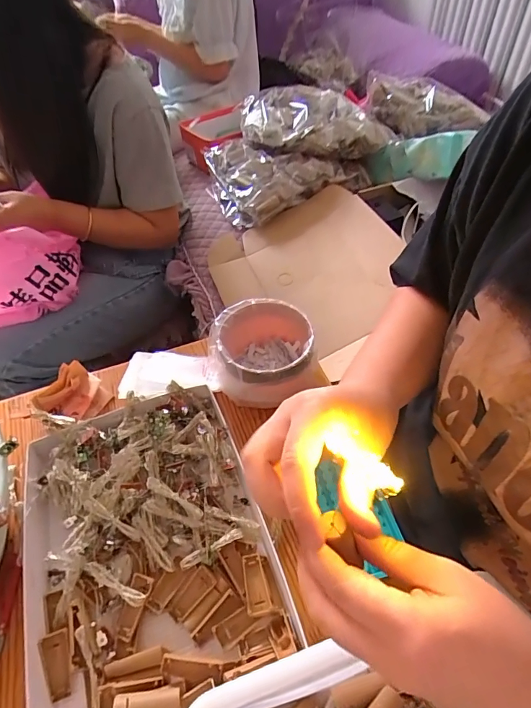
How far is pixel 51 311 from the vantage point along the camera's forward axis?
0.799 metres

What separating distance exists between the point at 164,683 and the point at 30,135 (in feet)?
2.753

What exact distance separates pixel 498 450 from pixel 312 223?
682 millimetres

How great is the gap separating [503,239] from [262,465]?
206 mm

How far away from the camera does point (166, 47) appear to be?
1288mm

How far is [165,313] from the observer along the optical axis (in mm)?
996

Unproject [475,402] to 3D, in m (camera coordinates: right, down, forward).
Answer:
(0.145, 0.033, 0.280)

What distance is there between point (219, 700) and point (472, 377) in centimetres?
27.1

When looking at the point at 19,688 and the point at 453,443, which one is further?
the point at 19,688

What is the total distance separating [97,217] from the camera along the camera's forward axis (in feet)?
2.672

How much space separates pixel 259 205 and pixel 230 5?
1.060 meters

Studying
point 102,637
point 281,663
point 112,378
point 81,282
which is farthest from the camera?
point 81,282

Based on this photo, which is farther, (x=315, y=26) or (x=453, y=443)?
(x=315, y=26)

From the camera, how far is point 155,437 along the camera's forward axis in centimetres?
43.7

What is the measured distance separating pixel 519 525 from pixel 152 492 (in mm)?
309

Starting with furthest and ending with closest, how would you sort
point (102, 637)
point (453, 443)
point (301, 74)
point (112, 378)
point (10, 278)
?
point (301, 74) > point (10, 278) > point (112, 378) > point (102, 637) > point (453, 443)

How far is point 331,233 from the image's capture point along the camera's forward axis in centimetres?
82.5

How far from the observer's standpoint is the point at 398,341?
0.337m

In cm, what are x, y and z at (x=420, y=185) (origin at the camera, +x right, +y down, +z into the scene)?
(32.0, -34.7, 83.9)

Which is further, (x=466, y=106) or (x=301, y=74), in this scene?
(x=301, y=74)

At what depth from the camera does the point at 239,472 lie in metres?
0.456

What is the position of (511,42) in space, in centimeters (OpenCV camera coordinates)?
(81.0, -102.7, 134.3)

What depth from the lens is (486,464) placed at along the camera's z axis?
279 mm
